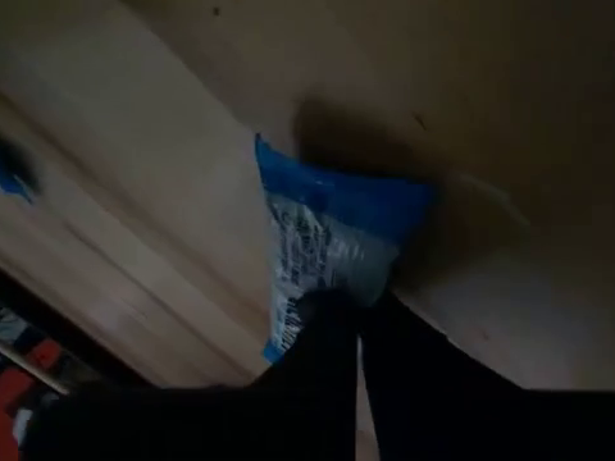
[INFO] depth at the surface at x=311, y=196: 8.3 centimeters
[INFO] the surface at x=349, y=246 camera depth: 8.7 centimeters
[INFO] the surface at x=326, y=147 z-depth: 8.0 centimeters
